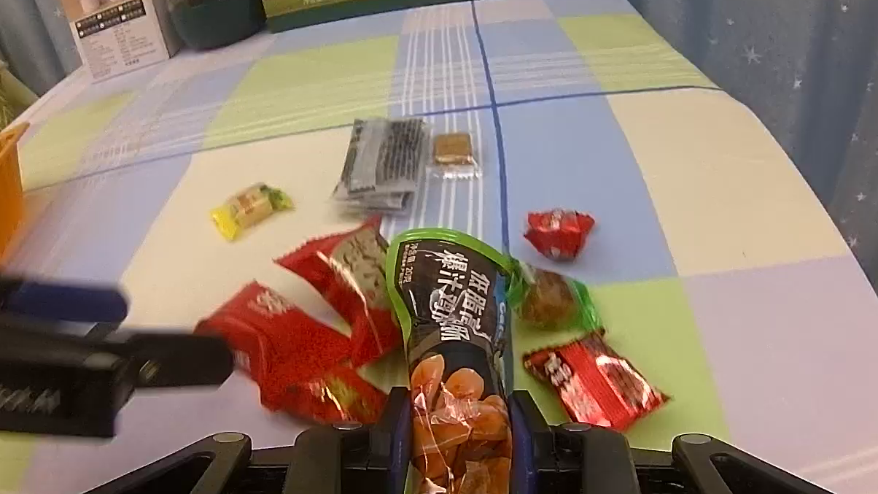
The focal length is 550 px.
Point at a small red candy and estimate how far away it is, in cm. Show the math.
Position in the image: (560, 235)
Edges: (525, 229), (587, 239)
Apparent size = √((587 - 525)² + (239 - 229)²) = 63 px
True size ≈ 2.8 cm
Distance = focal length · true size / apparent size = 550 · 2.8 / 63 = 24.4 cm
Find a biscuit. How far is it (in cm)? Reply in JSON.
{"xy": [454, 151], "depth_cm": 30.3}
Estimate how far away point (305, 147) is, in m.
0.35
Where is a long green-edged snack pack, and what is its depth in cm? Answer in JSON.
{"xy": [454, 322], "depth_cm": 15.1}
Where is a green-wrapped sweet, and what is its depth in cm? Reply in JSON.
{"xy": [549, 300], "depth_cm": 20.9}
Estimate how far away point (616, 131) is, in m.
0.32
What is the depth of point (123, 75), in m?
0.57
